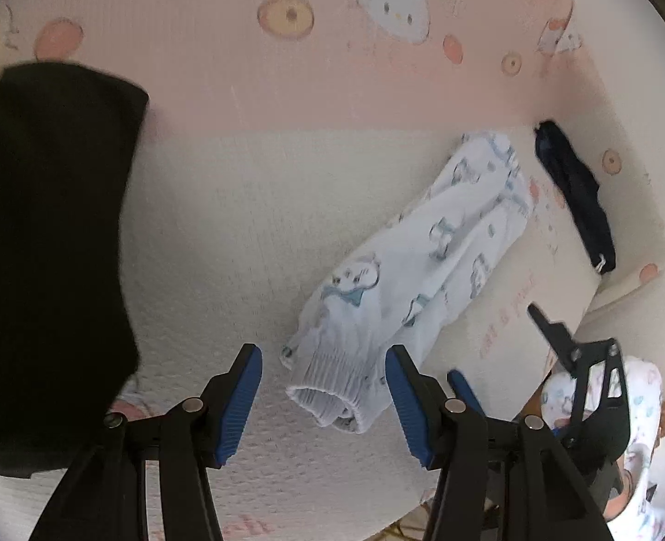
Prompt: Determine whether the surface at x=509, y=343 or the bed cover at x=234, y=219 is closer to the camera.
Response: bed cover at x=234, y=219

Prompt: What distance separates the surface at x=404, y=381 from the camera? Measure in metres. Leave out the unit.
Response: 0.091

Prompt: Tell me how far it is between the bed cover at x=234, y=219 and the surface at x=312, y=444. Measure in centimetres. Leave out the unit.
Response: 16.9

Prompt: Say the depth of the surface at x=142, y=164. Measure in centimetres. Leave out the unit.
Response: 17.2

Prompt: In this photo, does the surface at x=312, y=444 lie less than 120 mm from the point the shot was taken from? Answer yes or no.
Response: no

